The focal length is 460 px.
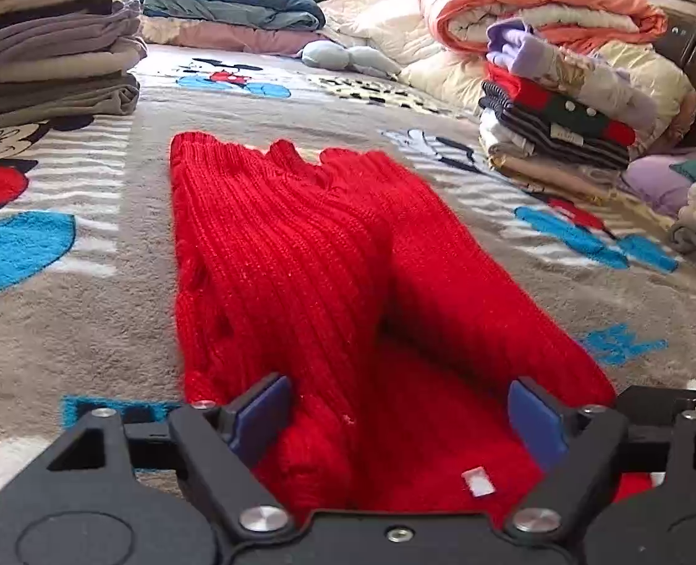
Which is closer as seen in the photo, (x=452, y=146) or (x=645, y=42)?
(x=452, y=146)

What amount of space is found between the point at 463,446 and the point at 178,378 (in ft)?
0.373

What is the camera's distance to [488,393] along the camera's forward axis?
189mm

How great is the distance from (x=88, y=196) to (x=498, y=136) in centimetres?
48.0

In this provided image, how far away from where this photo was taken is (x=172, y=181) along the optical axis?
0.304m

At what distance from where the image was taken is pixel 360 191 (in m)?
0.297

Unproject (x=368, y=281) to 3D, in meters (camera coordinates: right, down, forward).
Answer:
(0.008, -0.001, 0.182)

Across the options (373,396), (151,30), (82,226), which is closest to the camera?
(373,396)

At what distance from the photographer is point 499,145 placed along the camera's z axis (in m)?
0.555

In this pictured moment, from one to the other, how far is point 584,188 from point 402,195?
391 millimetres

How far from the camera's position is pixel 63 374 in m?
0.155

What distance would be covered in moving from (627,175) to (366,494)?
2.686ft

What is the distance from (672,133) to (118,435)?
115.0cm

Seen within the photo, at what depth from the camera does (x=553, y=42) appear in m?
0.852

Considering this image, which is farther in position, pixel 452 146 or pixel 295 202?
pixel 452 146

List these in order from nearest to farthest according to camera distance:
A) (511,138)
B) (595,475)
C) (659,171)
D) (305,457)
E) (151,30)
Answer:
(595,475)
(305,457)
(511,138)
(659,171)
(151,30)

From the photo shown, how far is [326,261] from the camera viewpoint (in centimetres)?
18.0

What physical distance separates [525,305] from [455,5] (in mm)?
908

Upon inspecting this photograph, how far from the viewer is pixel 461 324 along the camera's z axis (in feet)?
0.639

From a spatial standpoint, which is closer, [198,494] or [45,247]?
[198,494]

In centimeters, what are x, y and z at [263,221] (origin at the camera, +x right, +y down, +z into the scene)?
(-3.9, -2.8, 20.9)

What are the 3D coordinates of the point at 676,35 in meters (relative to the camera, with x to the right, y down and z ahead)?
(0.875, -0.686, 0.883)

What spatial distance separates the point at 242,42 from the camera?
3.637 ft
